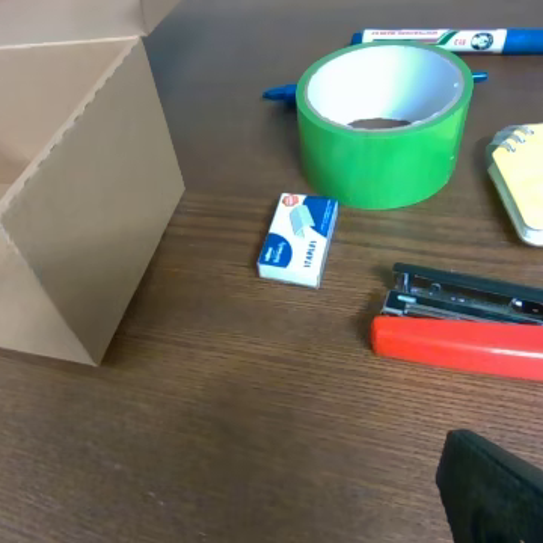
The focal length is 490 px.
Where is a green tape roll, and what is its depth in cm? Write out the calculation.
Position in the image: (377, 166)
Edges: (300, 126), (462, 126)
Apparent span = 462 - 300 = 162 px
True span ≈ 8.0 cm
Depth = focal length · true span / apparent span = 490 · 8.0 / 162 = 24.2 cm
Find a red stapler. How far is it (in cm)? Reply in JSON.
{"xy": [521, 340], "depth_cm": 19.1}
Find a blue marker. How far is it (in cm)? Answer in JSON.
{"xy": [463, 38], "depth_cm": 33.4}
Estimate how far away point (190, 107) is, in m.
0.375
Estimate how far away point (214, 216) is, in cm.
29.8
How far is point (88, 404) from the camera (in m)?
0.237
